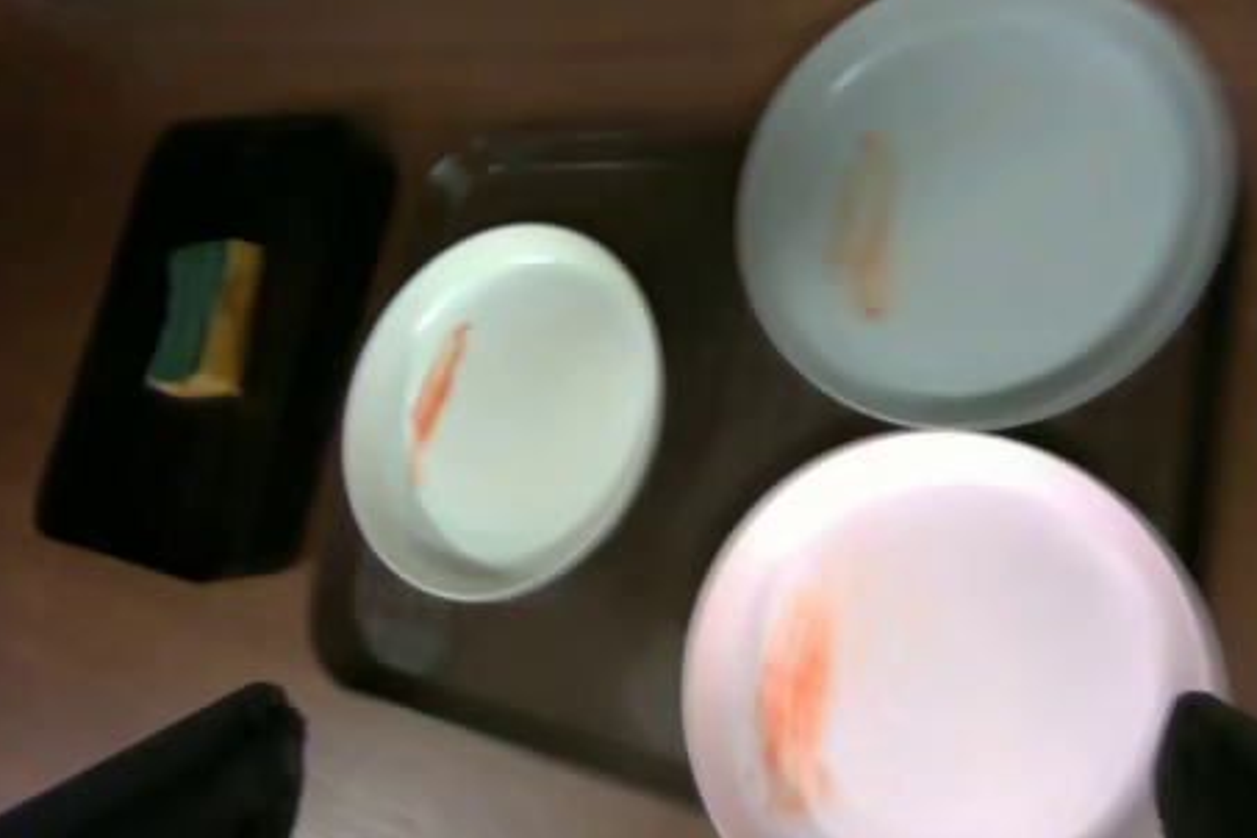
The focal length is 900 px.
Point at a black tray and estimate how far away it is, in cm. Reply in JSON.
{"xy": [181, 478], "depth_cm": 55.0}
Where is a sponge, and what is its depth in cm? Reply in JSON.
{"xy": [217, 267], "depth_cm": 53.9}
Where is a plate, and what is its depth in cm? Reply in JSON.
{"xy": [989, 187], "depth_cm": 36.7}
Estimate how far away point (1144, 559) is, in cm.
30.4
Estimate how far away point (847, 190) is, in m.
0.391
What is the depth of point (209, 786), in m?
0.079
